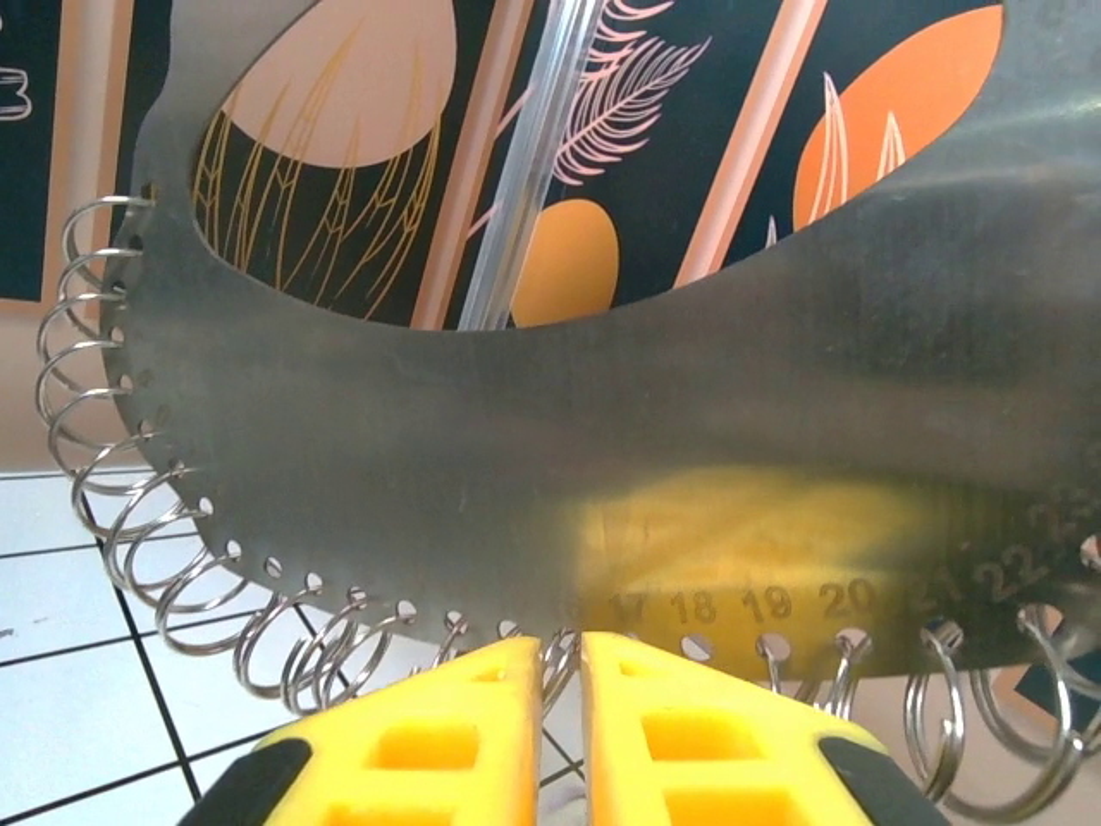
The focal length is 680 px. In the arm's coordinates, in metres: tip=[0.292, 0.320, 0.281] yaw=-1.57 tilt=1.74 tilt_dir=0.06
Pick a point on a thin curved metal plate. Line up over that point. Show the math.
Thin curved metal plate: at (731, 403)
Where the gripper would land: below the picture
Gap right in the picture ≈ 0.011 m
Gap up in the picture ≈ 0.012 m
Picture right, in the arm's axes = (cos(yaw), sin(yaw)) = (cos(-1.57), sin(-1.57)) = (0.001, -1.000)
Picture up, in the arm's axes = (-sin(yaw), cos(yaw)) = (1.000, 0.001)
Move = gap right × picture right + gap up × picture up = 0.011 × (0.001, -1.000) + 0.012 × (1.000, 0.001) = (0.012, -0.011) m
Goal = tip + move = (0.292, 0.320) + (0.012, -0.011) = (0.304, 0.309) m
Distance to move = √(0.012² + (-0.011)²) = 0.016 m
Lined up before moving (within 0.02 m)? 0.016 < 0.02, so yes
